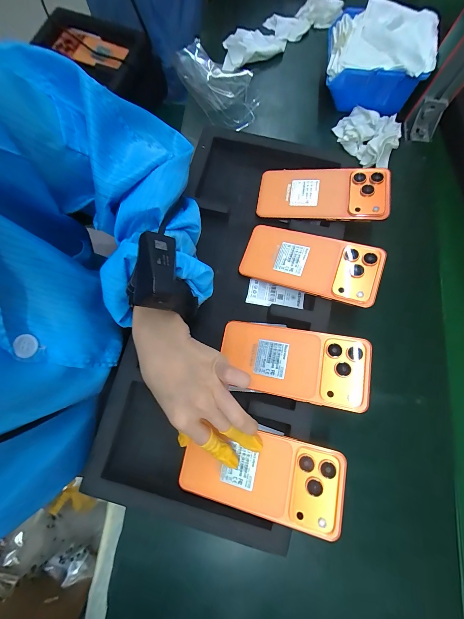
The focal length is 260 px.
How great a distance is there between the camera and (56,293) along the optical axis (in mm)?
223

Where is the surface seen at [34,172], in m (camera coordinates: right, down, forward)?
(-0.156, -0.108, 0.207)

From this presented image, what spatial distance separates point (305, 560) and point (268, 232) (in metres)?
0.386

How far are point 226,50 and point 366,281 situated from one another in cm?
44.5

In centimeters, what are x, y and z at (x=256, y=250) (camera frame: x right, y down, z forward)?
(3.2, -7.7, 34.3)

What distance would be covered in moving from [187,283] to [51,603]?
85.4cm

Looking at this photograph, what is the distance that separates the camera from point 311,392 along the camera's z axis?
279mm

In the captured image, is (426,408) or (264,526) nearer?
(264,526)

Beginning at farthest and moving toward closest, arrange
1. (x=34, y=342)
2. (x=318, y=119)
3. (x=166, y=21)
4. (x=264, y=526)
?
(x=166, y=21) → (x=318, y=119) → (x=264, y=526) → (x=34, y=342)

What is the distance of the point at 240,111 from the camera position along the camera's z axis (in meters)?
0.414

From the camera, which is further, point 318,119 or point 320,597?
point 318,119

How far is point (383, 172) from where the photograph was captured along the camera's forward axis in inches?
13.11

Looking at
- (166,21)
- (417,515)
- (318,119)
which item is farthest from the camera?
(166,21)

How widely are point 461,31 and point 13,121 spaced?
1.603 feet

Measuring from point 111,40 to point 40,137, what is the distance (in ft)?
1.818

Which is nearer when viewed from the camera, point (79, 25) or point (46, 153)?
point (46, 153)

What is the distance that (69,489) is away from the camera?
665mm

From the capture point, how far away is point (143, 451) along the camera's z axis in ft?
0.956

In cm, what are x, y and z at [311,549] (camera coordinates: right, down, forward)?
(8.8, 26.5, 28.8)

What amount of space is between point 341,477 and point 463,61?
515mm

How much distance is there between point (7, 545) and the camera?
0.660 m

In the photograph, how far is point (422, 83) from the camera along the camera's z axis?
0.363 m

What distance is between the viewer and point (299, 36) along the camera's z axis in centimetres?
43.9
